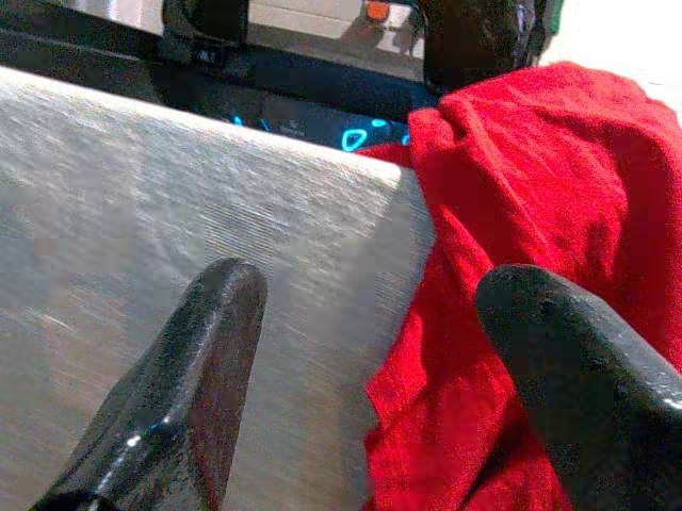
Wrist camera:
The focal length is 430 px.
Work out which of point (207, 56) and point (545, 325) is closer to the camera. Answer: point (545, 325)
How far off is point (124, 233) from whoever took this picture, in cm? Answer: approximately 21.2 centimeters
Which of point (201, 225) and point (579, 209) is at the greater distance from the camera? Answer: point (201, 225)
Please give distance of point (579, 209) from point (618, 157). (Unit: cm) Answer: approximately 3.2 centimeters
For the log: distance between point (82, 170) and point (207, 56), in cm? Answer: approximately 45.4 centimeters
Need depth of point (82, 170) from the camera. (Unit: cm) Answer: approximately 20.9 centimeters
